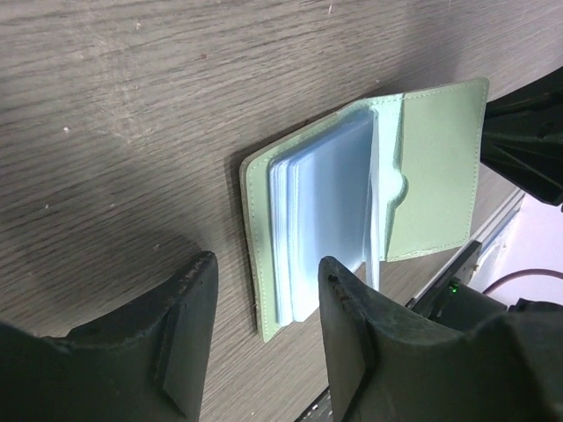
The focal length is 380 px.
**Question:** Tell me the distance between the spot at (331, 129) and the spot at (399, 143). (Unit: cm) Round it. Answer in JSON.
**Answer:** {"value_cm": 5}

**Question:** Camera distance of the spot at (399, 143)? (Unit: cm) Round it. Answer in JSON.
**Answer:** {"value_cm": 19}

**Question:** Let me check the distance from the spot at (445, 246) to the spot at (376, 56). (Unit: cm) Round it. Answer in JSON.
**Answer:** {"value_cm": 12}

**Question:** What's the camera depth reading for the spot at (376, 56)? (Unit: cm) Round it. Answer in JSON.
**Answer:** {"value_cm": 18}

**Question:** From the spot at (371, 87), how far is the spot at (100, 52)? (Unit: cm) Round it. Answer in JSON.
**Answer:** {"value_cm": 13}

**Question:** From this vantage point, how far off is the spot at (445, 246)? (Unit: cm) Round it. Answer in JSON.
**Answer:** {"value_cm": 23}

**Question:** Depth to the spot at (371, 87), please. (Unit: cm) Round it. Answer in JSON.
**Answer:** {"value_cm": 19}

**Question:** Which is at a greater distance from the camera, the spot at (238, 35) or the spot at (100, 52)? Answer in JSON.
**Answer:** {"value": "spot at (238, 35)"}

